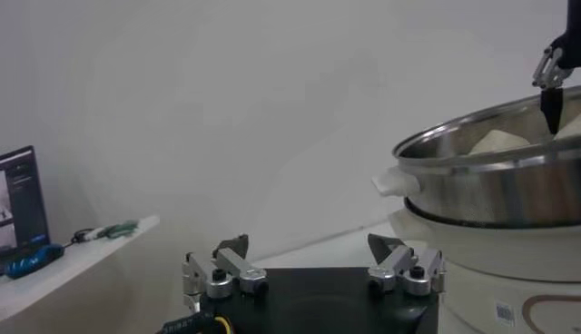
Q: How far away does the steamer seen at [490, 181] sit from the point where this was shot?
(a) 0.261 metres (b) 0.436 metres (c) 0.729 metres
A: a
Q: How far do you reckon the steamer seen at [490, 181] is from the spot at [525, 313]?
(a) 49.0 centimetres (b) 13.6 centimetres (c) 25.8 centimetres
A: b
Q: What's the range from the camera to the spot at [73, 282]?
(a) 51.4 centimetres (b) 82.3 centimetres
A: b
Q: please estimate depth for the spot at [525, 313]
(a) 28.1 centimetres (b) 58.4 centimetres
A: a
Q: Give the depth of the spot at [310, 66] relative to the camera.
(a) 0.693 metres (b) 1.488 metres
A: a
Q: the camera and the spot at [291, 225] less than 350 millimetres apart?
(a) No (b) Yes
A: a
